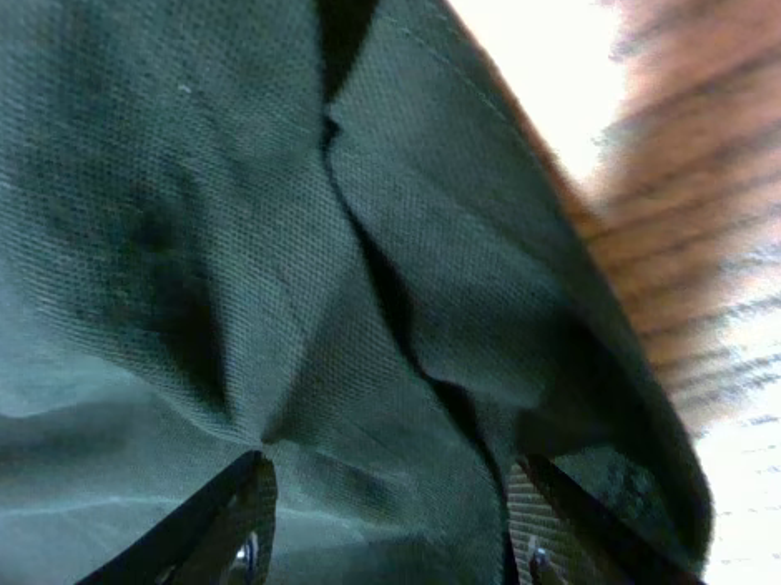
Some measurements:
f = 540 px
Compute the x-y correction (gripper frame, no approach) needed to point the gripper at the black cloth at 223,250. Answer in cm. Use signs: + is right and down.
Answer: -3.1, -3.5
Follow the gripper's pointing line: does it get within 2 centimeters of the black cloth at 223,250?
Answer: No.
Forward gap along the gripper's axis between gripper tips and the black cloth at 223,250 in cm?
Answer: 2.1
